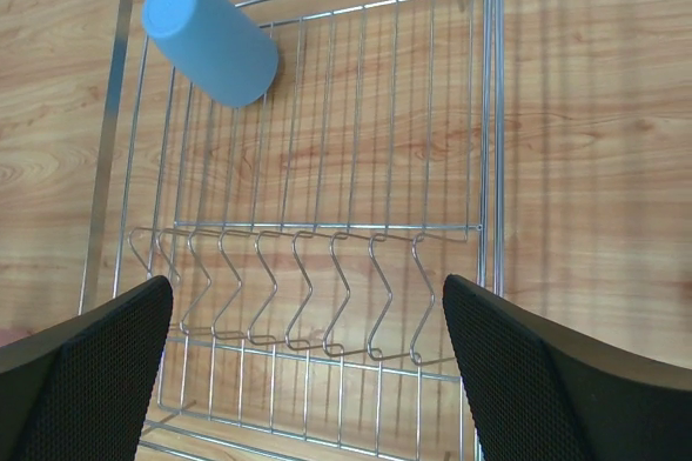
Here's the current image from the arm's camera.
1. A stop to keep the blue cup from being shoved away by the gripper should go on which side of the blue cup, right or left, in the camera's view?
Left.
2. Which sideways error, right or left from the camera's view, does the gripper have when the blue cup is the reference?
Right.
